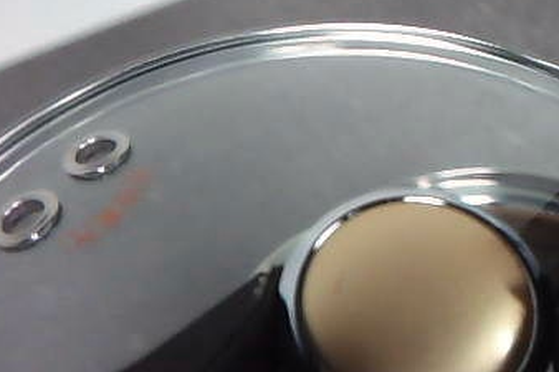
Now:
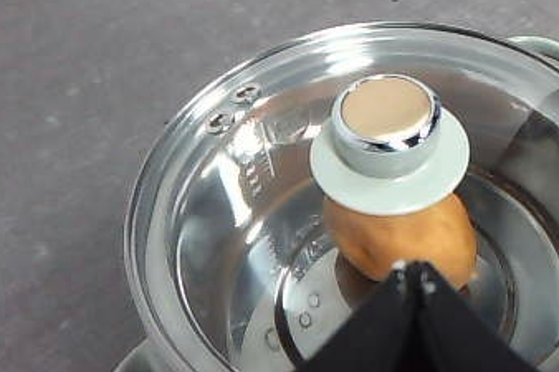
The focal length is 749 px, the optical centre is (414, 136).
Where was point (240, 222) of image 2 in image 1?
hidden
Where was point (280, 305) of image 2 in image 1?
out of view
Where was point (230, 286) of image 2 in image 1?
out of view
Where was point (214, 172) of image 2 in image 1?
hidden
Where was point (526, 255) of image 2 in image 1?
out of view
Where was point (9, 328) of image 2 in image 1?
out of view
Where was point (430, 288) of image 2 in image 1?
on the gripper
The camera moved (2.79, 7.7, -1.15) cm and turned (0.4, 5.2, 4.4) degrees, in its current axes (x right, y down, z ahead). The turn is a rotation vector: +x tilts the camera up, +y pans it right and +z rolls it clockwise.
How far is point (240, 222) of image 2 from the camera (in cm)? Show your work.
Same point in image 1: hidden, so can't triangulate
Depth by eye ≈ 40.6 cm
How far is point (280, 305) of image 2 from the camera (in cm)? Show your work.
Same point in image 1: out of view, so can't triangulate
Depth by eye ≈ 41.8 cm
